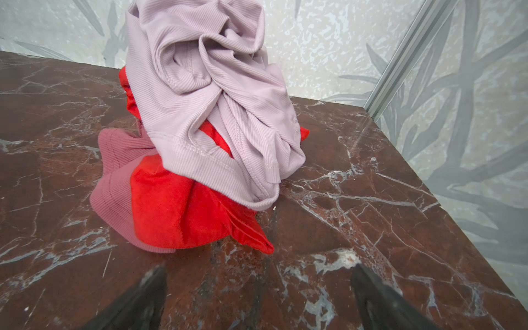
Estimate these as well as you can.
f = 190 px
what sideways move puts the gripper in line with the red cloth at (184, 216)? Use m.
Left 0.059 meters.
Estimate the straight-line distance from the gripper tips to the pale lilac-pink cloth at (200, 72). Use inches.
6.8 inches.
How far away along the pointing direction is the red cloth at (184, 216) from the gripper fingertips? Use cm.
5.9 centimeters.
